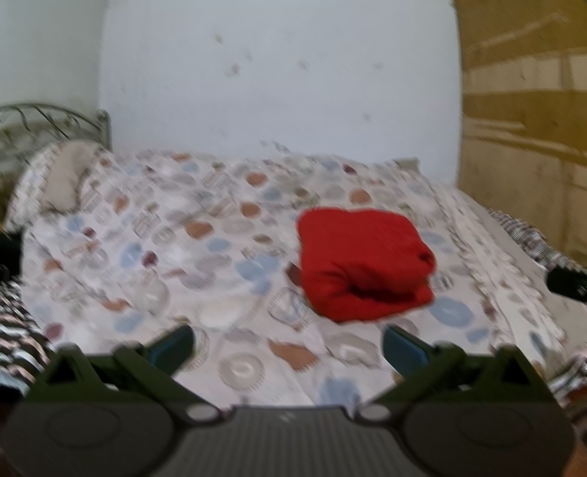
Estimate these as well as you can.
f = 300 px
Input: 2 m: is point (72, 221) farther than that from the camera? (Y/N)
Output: N
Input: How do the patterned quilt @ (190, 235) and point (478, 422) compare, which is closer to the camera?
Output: point (478, 422)
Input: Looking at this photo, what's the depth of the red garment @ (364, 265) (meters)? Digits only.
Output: 0.362
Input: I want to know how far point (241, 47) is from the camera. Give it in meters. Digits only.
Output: 1.466
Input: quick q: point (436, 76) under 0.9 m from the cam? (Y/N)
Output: N
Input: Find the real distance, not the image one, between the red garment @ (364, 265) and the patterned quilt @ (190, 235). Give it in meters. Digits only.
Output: 0.404
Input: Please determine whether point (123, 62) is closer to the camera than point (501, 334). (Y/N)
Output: N
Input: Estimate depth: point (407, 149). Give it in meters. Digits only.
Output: 1.631
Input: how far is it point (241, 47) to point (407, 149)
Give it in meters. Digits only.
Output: 1.172
